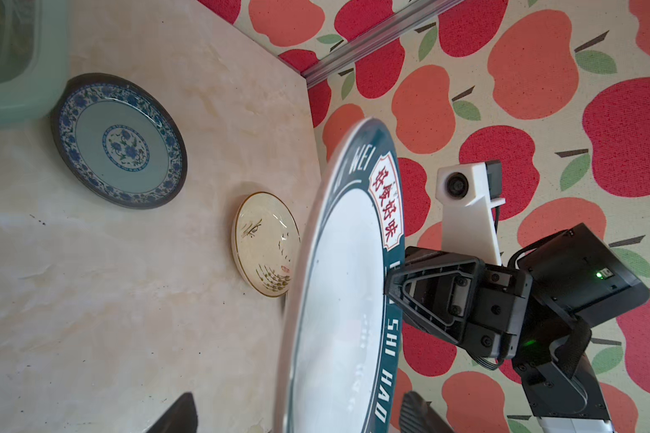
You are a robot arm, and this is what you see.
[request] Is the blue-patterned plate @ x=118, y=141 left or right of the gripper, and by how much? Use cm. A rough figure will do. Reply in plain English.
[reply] 22 cm left, approximately.
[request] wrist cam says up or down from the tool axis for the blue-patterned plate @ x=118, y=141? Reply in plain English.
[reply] Up, toward the blue-patterned plate @ x=118, y=141.
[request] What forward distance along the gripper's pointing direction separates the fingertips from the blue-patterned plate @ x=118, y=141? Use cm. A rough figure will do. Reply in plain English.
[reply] 30 cm along the approach axis.
